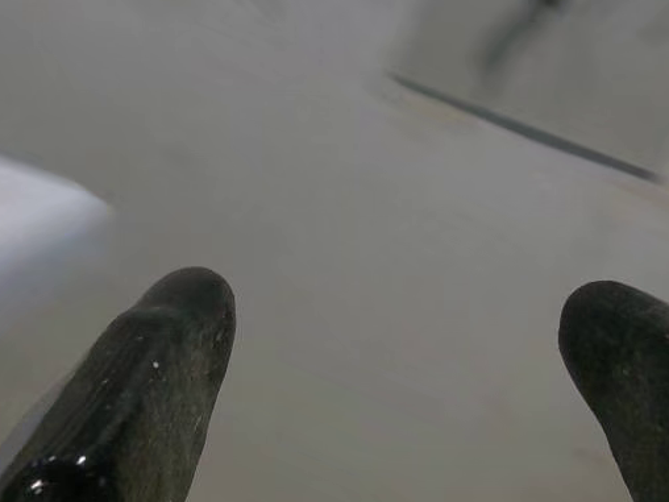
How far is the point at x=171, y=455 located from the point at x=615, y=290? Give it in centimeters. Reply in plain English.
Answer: Looks like 7.6 cm.
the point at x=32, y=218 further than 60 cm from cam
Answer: No
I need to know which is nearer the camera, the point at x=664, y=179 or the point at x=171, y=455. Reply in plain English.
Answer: The closer one is the point at x=171, y=455.
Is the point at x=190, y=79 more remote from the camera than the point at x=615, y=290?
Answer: Yes
